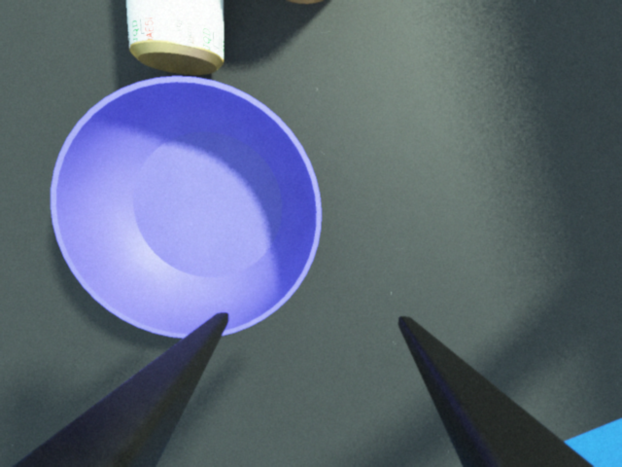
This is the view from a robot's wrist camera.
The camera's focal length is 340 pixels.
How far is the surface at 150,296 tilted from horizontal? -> 67°
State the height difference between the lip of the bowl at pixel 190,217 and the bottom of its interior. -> 4.8 cm
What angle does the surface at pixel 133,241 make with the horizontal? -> 43°
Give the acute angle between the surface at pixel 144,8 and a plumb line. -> 68°
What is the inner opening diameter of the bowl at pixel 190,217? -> 14.8 cm
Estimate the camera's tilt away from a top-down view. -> 12°
